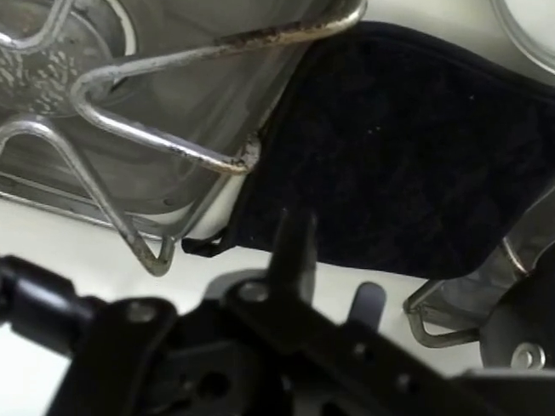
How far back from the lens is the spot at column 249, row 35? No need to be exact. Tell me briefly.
Approximately 10 inches.

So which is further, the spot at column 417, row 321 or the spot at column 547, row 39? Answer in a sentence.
That would be the spot at column 417, row 321.

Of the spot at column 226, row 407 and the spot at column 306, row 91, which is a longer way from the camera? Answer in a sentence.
The spot at column 306, row 91 lies farther out.

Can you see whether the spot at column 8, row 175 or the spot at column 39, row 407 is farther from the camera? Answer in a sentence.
The spot at column 39, row 407 is further.

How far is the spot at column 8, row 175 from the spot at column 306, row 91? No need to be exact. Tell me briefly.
roughly 7 inches

